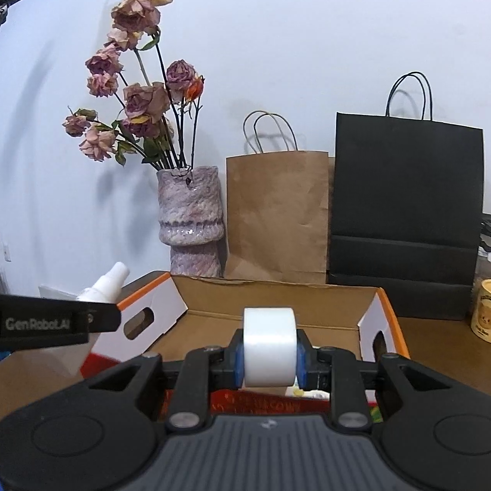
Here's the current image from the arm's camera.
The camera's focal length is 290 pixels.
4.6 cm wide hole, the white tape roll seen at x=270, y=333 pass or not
Yep
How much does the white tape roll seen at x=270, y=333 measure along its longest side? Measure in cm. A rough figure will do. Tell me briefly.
The longest measurement of the white tape roll seen at x=270, y=333 is around 4 cm.
